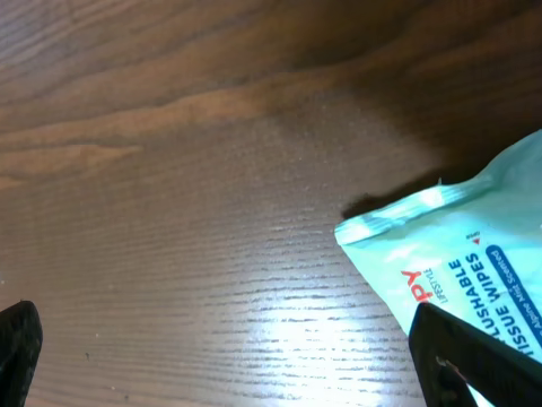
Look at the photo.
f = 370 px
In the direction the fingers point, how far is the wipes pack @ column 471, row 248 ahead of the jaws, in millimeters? 43 millimeters.
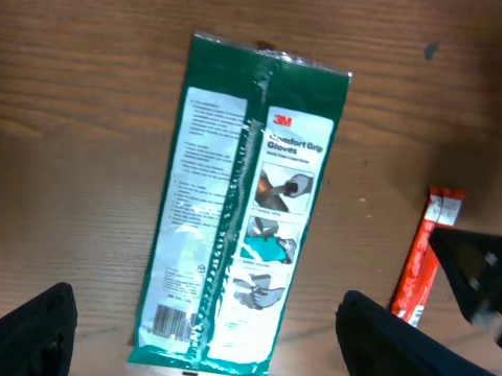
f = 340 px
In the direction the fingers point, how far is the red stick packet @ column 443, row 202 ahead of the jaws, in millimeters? 212 millimeters.
